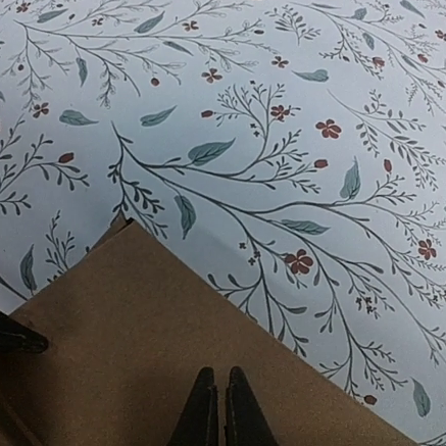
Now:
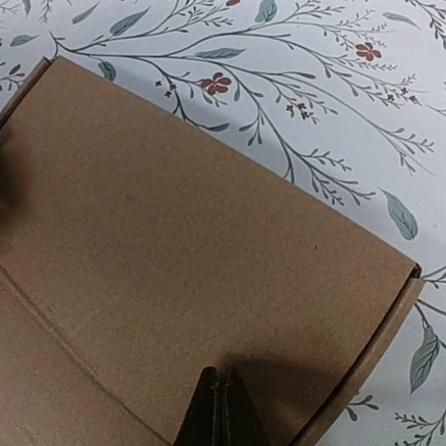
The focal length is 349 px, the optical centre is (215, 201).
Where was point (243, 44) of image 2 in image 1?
[327, 221]
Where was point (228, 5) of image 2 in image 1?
[316, 166]
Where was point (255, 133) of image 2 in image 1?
[328, 321]
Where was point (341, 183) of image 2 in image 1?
[385, 372]
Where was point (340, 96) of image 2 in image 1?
[399, 293]
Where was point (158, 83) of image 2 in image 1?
[242, 245]
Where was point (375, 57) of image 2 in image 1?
[431, 256]
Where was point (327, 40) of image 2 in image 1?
[397, 232]
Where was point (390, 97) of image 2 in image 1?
[435, 298]
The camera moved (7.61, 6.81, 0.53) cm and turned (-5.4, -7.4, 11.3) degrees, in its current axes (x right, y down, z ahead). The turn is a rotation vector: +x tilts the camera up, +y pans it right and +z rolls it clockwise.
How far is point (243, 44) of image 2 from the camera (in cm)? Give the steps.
Match in image 1: (327, 221)
Lens distortion: too large to triangulate
Depth: about 18.7 cm
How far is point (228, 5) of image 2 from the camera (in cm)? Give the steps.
Match in image 1: (316, 166)
Lens distortion: too large to triangulate
Depth: about 19.8 cm
